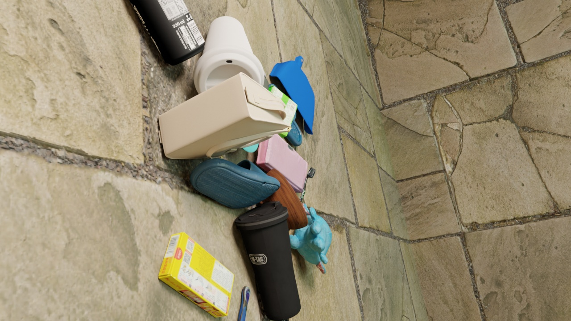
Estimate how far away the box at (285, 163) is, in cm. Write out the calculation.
Edges: (259, 144), (306, 176)
Actual size parallel to the image plane ≈ 14.3 cm
Size in the image = √((306 − 259)² + (176 − 144)²) = 57 px
Focal length ≈ 410 px
Distance from the camera = focal length × actual size ÷ size in the image = 410 × 14.3 ÷ 57 = 102.9 cm
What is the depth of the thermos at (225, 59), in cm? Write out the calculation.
Edges: (233, 17), (199, 93)
Actual size parallel to the image plane ≈ 16.8 cm
Size in the image = √((233 − 199)² + (93 − 17)²) = 83 px
Distance from the camera = focal length × actual size ÷ size in the image = 410 × 16.8 ÷ 83 = 83.0 cm
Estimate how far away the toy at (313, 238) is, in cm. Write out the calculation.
Edges: (304, 204), (324, 273)
Actual size parallel to the image plane ≈ 17.7 cm
Size in the image = √((324 − 304)² + (273 − 204)²) = 72 px
Distance from the camera = focal length × actual size ÷ size in the image = 410 × 17.7 ÷ 72 = 100.8 cm
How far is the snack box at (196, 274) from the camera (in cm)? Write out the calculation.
Edges: (165, 252), (231, 297)
Actual size parallel to the image plane ≈ 12.8 cm
Size in the image = √((231 − 165)² + (297 − 252)²) = 80 px
Distance from the camera = focal length × actual size ÷ size in the image = 410 × 12.8 ÷ 80 = 65.6 cm
